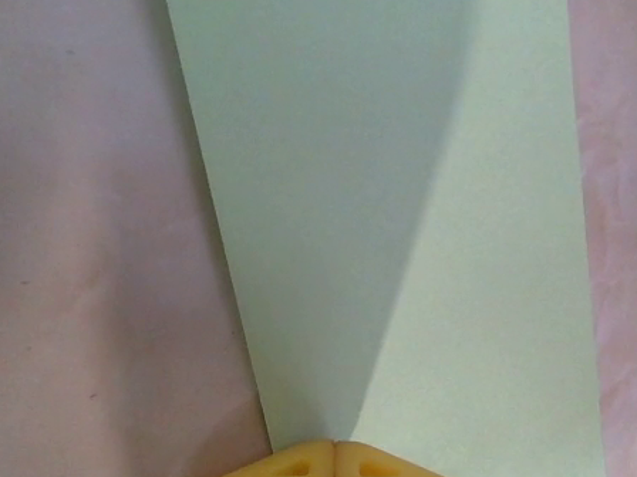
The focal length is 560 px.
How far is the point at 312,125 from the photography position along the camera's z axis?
0.290 feet

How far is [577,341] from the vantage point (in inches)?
5.58

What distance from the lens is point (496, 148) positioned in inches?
4.61

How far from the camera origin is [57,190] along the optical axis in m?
0.07

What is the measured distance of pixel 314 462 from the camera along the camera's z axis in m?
0.08

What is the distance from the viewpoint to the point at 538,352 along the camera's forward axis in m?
0.13

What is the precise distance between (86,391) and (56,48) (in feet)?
0.14

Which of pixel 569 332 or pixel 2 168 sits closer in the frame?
pixel 2 168

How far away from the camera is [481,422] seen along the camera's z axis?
119 millimetres

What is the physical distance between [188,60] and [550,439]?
0.12 m

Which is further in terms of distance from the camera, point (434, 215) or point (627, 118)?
point (627, 118)

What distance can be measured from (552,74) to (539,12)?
14 millimetres

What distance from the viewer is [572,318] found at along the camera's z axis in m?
0.14

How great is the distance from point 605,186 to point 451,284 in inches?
2.51

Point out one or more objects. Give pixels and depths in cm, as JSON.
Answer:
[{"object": "sheet", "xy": [452, 206], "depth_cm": 11.0}]

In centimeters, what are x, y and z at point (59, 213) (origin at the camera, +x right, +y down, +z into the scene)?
(-3.1, -0.3, 6.7)

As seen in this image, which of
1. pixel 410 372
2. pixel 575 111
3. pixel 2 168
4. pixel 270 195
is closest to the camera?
pixel 2 168

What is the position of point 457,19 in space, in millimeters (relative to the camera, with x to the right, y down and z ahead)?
(26, -42, 107)
